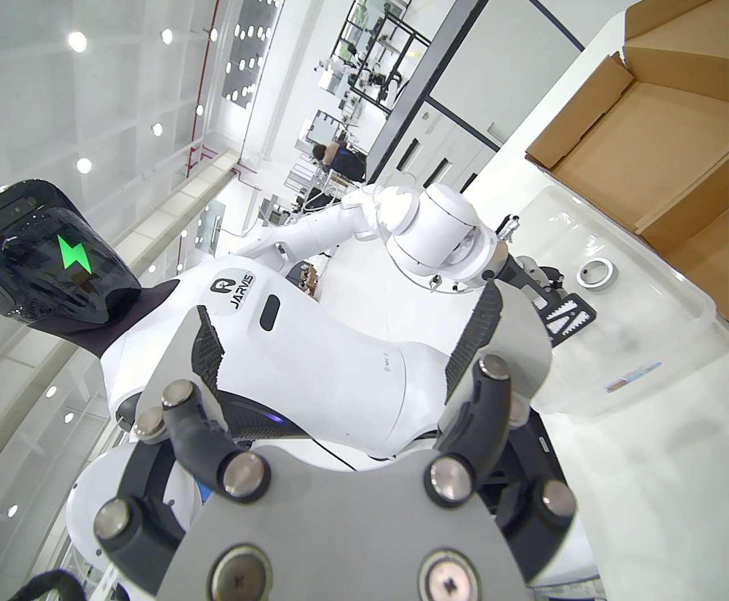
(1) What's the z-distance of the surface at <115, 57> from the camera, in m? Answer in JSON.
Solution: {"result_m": 2.87}
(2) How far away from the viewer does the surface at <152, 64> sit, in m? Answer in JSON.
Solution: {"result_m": 3.37}
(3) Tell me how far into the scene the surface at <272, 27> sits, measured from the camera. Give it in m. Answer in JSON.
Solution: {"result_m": 3.85}
